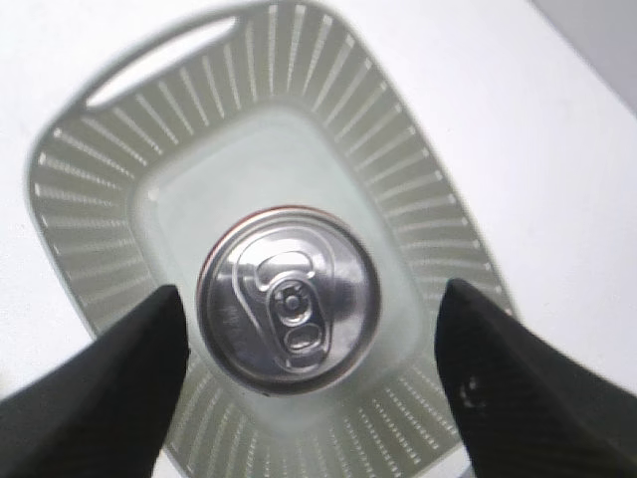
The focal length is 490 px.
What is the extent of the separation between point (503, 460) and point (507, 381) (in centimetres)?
1.5

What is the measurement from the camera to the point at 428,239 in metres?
0.257

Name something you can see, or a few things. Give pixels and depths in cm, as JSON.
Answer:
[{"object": "basket floor", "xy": [189, 198], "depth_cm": 27.9}]

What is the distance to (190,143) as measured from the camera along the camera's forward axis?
27.6 centimetres

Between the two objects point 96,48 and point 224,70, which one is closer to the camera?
point 224,70

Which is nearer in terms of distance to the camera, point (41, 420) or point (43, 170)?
point (41, 420)

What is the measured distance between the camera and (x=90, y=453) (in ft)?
0.231

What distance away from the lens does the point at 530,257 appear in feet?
0.995

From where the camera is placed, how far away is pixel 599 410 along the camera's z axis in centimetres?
6.9

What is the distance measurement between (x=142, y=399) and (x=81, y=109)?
14.9 cm

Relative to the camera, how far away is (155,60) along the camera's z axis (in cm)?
27.8

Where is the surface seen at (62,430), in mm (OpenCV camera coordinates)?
(-34, 28, 65)

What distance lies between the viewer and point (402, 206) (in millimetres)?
264

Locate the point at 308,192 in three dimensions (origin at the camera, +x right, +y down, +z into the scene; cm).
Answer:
(-0.7, -1.6, 28.5)

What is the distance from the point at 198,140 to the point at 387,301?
0.472 ft

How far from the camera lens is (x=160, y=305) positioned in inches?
4.09

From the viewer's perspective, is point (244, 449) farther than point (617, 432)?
Yes
